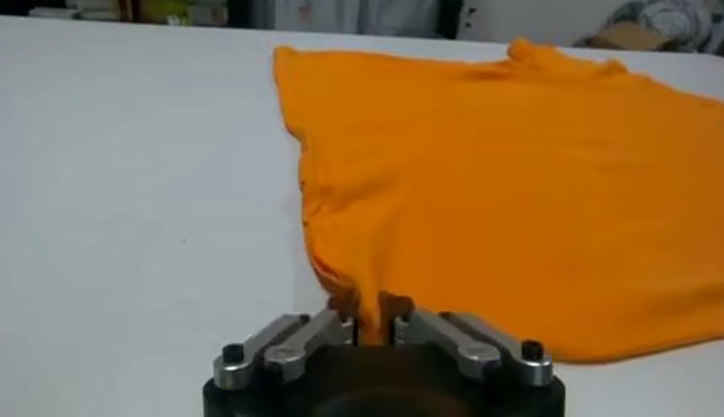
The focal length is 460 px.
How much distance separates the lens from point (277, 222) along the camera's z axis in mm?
288

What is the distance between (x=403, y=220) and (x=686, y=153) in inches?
13.21

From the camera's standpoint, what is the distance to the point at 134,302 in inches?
8.79

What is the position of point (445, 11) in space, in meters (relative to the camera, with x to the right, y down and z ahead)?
(0.346, -0.821, 1.890)

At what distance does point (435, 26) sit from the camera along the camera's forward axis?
1979 millimetres

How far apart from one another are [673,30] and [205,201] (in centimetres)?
250.8

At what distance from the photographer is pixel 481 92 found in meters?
0.514

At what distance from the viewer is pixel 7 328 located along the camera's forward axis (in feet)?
0.661

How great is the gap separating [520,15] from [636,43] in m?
0.511

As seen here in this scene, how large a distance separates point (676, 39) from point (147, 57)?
95.29 inches

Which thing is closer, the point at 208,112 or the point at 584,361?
the point at 584,361

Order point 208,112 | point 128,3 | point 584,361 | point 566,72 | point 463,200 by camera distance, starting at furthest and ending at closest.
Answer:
point 128,3, point 566,72, point 208,112, point 463,200, point 584,361

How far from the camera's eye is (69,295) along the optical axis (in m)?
0.221

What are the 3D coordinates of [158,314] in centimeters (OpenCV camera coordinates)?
(-10.0, 5.2, 22.0)

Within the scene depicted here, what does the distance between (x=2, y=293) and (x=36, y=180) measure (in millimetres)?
100

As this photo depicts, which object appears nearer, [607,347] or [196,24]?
[607,347]

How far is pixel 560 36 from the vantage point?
2.239 meters

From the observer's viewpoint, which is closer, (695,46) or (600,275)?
(600,275)

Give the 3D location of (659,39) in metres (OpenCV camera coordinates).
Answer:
(1.320, -0.751, 2.039)

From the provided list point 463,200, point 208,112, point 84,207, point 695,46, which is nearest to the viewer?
point 84,207

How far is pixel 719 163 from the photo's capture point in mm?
449

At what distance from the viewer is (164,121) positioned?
0.370 m

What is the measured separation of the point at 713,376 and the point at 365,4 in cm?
190.0
